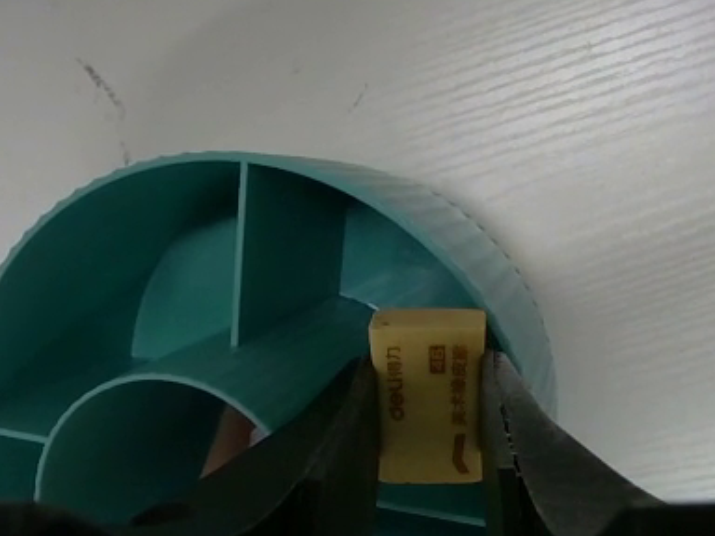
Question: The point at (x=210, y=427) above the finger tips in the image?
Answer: no

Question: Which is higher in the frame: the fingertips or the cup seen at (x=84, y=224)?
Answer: the cup seen at (x=84, y=224)

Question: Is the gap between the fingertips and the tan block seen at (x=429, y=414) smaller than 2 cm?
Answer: yes

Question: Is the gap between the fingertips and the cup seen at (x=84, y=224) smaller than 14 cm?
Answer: yes

